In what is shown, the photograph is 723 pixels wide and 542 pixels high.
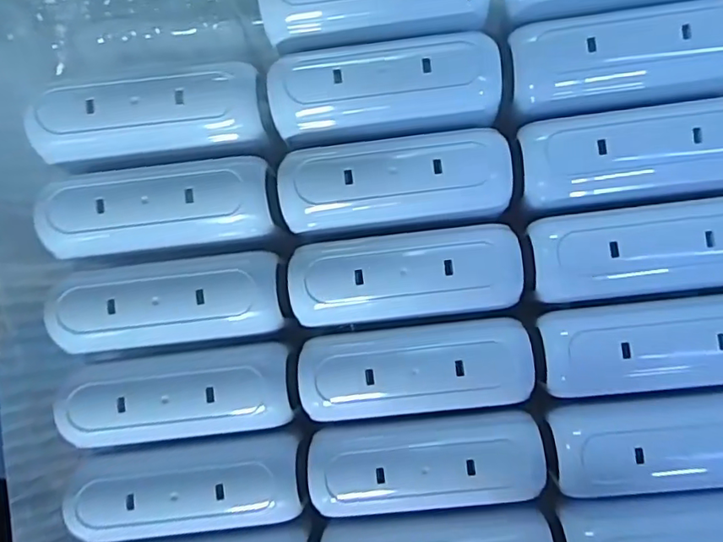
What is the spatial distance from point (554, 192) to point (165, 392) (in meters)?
0.14

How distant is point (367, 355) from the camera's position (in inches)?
7.02

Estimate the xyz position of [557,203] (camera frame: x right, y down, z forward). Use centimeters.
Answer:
(6.6, -2.3, 18.7)

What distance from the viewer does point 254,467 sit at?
0.18 meters

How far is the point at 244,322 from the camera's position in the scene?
7.22 inches

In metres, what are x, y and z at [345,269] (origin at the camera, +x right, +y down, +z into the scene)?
(-0.005, 0.000, 0.179)

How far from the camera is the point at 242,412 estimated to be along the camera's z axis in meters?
0.18

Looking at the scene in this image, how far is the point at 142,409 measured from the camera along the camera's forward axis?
0.599ft

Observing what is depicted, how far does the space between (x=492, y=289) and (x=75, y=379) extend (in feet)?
0.45

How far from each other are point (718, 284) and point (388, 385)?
113mm

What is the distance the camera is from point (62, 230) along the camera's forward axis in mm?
189

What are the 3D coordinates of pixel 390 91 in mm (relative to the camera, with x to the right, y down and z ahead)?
(10, -59, 185)

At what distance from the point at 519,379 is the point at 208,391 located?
100 millimetres

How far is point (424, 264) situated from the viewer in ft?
0.58

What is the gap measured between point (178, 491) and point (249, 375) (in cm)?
4.3

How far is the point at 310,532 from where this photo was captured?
0.19 m

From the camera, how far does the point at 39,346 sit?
0.19m

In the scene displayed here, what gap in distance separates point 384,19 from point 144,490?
17.2cm
